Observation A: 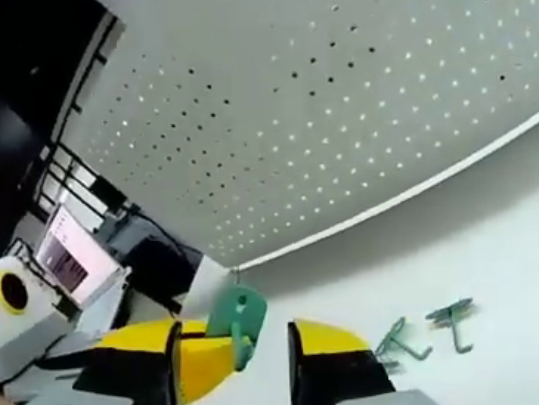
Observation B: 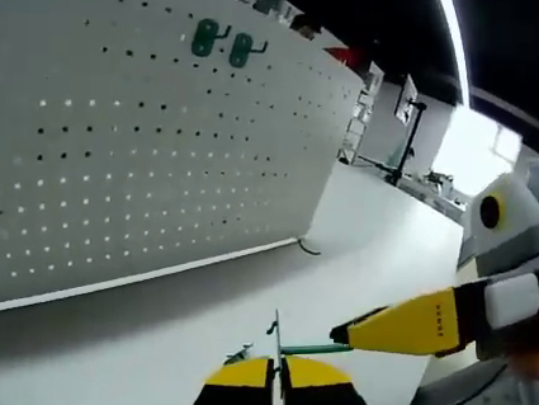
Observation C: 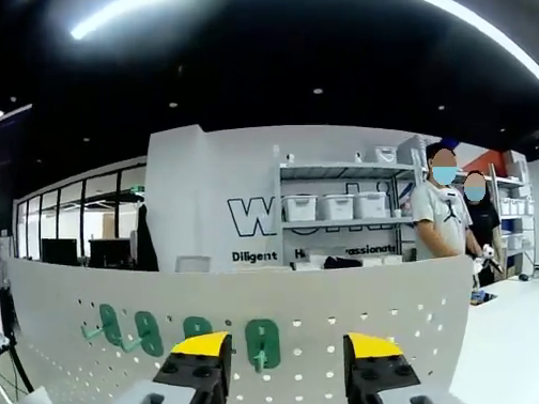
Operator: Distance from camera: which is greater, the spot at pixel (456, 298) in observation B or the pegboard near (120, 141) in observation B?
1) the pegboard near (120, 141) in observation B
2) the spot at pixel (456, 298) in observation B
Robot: 1
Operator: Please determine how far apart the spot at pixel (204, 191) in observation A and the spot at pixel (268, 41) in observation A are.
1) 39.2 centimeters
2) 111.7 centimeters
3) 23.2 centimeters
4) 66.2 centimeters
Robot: 3
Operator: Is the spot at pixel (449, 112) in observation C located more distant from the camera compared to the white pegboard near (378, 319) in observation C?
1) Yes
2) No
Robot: 1
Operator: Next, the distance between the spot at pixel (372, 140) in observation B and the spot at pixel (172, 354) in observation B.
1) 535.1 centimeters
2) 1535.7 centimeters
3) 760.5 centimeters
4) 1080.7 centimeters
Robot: 1
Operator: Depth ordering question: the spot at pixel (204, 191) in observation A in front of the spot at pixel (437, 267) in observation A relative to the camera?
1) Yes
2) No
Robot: 2
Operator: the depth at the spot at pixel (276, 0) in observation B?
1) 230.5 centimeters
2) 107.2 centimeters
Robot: 1
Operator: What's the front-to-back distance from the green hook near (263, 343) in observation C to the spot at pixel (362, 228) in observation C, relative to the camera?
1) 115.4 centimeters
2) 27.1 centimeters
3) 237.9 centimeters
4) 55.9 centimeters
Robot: 3
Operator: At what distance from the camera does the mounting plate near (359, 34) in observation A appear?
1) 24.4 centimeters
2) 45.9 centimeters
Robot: 1
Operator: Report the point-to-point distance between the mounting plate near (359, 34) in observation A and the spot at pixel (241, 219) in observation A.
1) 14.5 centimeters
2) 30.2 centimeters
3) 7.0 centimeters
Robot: 2
